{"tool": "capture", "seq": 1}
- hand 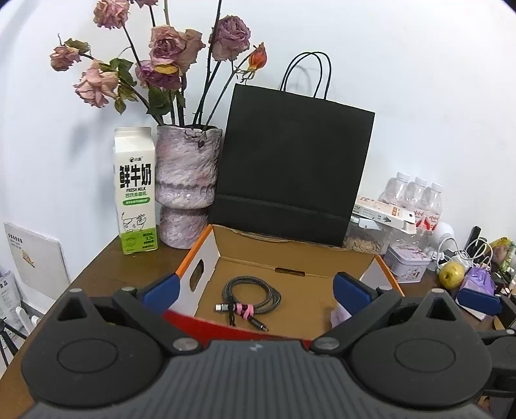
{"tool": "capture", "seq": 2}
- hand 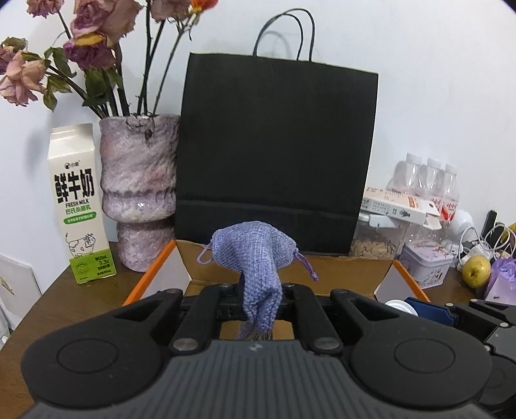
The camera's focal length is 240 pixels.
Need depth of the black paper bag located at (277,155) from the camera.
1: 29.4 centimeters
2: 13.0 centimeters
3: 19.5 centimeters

1

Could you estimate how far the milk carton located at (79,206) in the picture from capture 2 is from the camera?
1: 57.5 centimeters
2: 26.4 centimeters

2

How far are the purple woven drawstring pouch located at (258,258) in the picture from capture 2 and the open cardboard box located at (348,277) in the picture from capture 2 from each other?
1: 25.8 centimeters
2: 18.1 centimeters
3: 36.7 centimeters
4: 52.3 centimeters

1

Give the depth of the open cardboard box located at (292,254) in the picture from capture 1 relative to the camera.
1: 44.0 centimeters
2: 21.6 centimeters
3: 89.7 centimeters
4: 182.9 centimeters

1

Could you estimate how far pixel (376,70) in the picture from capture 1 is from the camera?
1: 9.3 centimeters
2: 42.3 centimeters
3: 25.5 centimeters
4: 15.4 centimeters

2

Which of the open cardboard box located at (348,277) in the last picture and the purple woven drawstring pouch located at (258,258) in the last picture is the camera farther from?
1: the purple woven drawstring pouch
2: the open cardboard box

2

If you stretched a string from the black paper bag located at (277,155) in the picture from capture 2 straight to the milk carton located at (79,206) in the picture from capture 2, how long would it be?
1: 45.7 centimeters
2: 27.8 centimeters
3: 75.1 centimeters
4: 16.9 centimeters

2

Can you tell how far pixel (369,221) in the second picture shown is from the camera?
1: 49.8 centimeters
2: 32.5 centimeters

2

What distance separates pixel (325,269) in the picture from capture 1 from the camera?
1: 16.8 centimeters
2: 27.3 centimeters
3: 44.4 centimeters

3

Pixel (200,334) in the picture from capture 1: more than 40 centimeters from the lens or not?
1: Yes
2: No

2

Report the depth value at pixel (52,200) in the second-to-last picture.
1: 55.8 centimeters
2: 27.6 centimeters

1

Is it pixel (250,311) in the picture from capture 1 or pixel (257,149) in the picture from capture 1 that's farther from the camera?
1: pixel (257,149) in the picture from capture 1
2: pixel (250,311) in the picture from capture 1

1

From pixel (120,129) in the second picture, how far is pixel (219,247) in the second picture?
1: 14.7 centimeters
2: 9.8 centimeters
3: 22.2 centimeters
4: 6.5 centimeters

3

